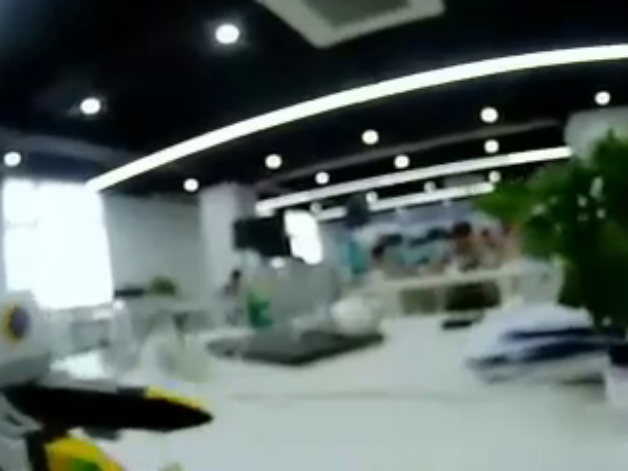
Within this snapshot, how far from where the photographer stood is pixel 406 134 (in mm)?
5310

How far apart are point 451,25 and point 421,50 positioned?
0.450 m

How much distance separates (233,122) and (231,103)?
0.264m

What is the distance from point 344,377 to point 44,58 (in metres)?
3.524

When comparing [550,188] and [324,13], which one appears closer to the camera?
[550,188]

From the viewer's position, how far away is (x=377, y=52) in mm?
3701

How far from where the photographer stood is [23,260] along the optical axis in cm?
400.4

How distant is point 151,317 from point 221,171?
4947mm

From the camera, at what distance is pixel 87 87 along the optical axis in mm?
3451

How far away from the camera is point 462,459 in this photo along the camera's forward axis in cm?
28.8

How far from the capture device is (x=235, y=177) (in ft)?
18.360

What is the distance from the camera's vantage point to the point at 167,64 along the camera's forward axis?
11.277ft

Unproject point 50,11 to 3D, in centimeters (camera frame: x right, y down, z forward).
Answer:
(-176.6, -162.6, 234.6)

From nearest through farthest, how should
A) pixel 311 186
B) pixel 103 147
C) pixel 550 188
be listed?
pixel 550 188
pixel 103 147
pixel 311 186

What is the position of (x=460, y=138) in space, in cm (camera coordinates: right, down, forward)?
(184.4, -124.8, 524.7)

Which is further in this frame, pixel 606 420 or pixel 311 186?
pixel 311 186

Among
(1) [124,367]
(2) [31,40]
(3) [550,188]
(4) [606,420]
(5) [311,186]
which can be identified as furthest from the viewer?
(5) [311,186]

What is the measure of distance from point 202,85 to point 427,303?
2.807 m

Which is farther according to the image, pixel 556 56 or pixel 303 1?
pixel 556 56

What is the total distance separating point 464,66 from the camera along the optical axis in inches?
147.11

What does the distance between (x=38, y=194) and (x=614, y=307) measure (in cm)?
533.1

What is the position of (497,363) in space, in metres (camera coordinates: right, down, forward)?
(0.246, 0.163, 0.528)

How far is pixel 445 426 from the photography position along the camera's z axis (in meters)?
0.362
